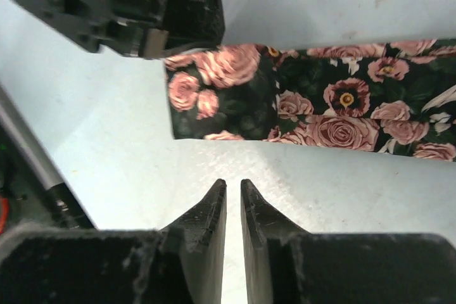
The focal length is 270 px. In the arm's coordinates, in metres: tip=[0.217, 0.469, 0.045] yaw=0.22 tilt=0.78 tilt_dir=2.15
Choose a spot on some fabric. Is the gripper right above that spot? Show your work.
Fabric: pixel (399, 98)
Spot straight below the gripper: (251, 170)
Gap right in the image ≈ 0.083 m
Gap up in the image ≈ 0.045 m
Image right, in the arm's axes = (cos(yaw), sin(yaw)) = (cos(0.22), sin(0.22)) = (0.976, 0.218)
Image up, in the arm's axes = (-sin(yaw), cos(yaw)) = (-0.218, 0.976)
Move = gap right × image right + gap up × image up = 0.083 × (0.976, 0.218) + 0.045 × (-0.218, 0.976) = (0.071, 0.062) m
Goal = tip + move = (0.217, 0.469) + (0.071, 0.062) = (0.288, 0.531) m
Distance to move = √(0.071² + 0.062²) = 0.094 m
Lined up (within 0.02 m)? 0.094 ≥ 0.02, so no
